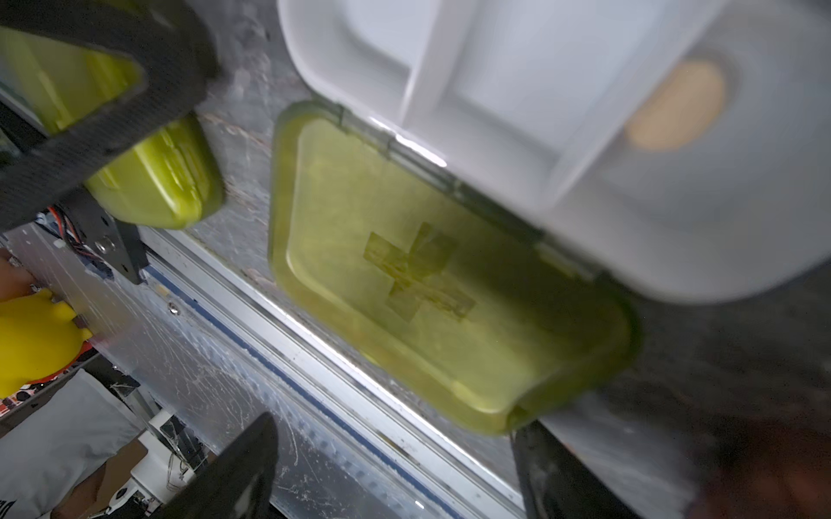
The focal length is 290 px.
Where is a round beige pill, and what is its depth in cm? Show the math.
Position in the image: (682, 109)
Edges: (657, 88), (704, 131)
Span in pixels = √((704 - 657)² + (131 - 88)²) = 64 px
Real span ≈ 1.0 cm
Distance = focal length × real span / span in pixels = 290 × 1.0 / 64 = 4.5 cm
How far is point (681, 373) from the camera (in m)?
0.070
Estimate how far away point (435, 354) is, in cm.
10.8
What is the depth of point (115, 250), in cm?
18.9
